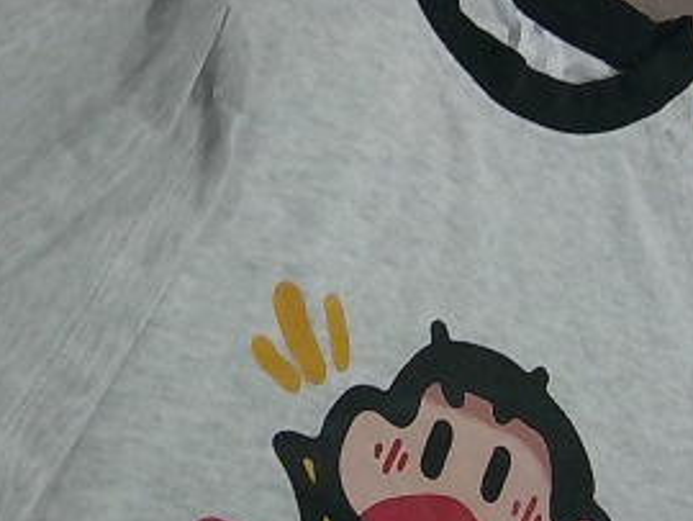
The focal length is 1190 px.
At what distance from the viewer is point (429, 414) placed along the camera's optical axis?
387 mm

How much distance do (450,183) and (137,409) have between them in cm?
14.5

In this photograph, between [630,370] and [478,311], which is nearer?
[478,311]

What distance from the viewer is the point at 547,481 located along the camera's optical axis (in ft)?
1.370

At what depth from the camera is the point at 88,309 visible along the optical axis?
0.315 meters

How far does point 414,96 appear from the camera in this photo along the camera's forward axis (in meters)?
0.404

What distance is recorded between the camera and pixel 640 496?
448mm

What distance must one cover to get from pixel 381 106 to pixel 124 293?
0.385 feet

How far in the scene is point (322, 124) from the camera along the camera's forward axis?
0.377 m

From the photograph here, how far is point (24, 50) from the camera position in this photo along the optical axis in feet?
1.025

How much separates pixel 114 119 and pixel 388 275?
0.106 meters

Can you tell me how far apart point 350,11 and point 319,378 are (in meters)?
0.123

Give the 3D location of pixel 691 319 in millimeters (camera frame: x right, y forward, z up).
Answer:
(139, 486, -24)

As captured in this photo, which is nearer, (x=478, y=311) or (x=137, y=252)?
(x=137, y=252)

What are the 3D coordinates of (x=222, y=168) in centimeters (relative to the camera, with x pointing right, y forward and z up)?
(-3.7, 34.9, 2.7)

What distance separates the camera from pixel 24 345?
0.990 feet

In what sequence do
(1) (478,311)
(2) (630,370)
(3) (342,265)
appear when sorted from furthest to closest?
(2) (630,370), (1) (478,311), (3) (342,265)

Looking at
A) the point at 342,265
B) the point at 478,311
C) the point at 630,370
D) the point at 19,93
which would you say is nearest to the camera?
the point at 19,93

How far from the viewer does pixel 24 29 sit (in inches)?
12.32

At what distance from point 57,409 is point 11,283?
34 millimetres

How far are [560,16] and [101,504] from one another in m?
0.264

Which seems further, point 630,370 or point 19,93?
point 630,370

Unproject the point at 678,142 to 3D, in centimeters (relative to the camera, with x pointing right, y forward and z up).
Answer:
(13.7, 49.6, 4.9)
